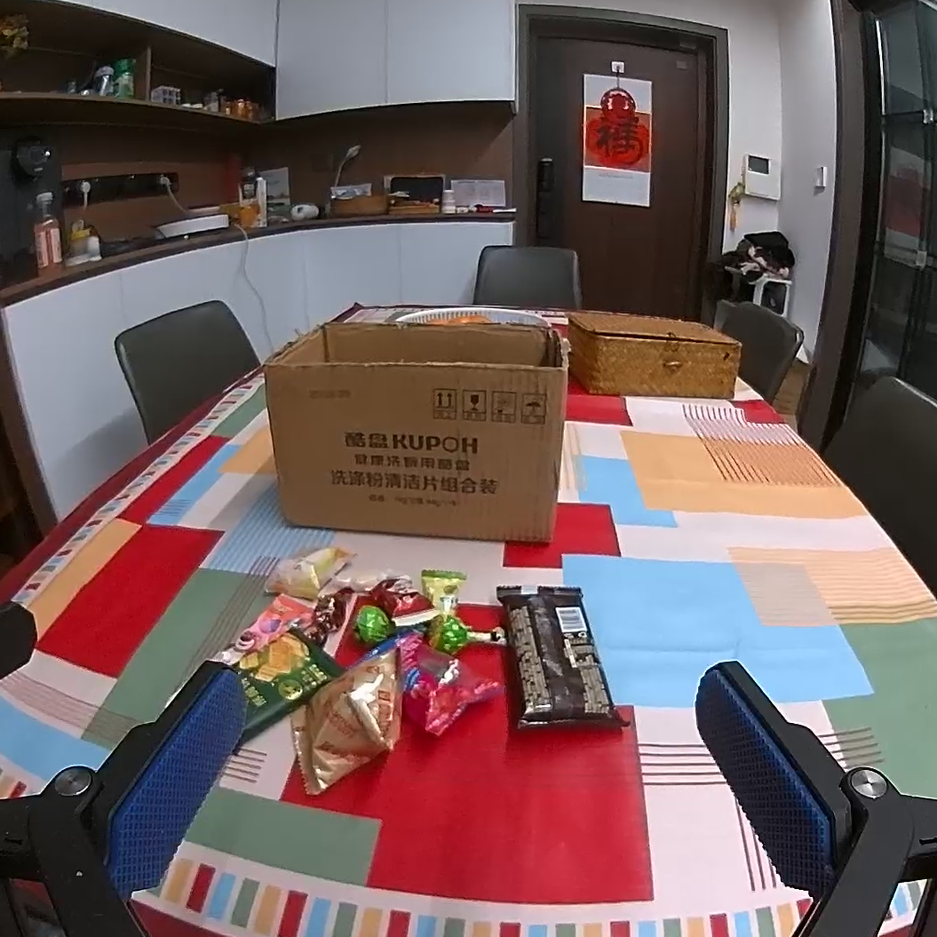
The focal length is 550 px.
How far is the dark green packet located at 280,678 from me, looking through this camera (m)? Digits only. 0.306
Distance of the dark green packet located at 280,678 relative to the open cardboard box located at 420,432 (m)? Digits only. 0.204
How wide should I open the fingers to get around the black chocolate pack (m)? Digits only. 0.057
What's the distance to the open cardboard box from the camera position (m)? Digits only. 0.408
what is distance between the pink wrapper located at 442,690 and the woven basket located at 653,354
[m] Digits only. 0.630
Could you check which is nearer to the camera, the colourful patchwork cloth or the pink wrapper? pink wrapper
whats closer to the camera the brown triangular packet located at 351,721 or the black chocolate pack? brown triangular packet
